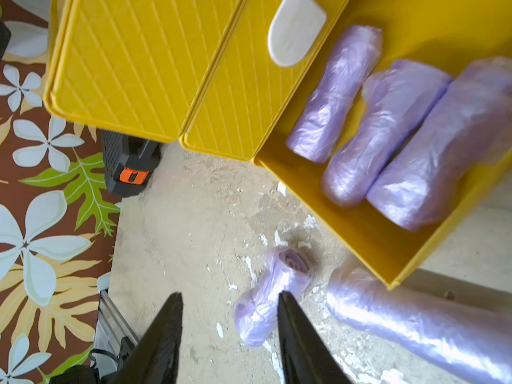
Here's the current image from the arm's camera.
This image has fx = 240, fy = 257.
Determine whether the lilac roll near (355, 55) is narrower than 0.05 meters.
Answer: yes
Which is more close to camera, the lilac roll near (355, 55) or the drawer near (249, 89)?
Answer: drawer
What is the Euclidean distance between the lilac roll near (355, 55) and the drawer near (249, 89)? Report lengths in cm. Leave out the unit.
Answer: 9.7
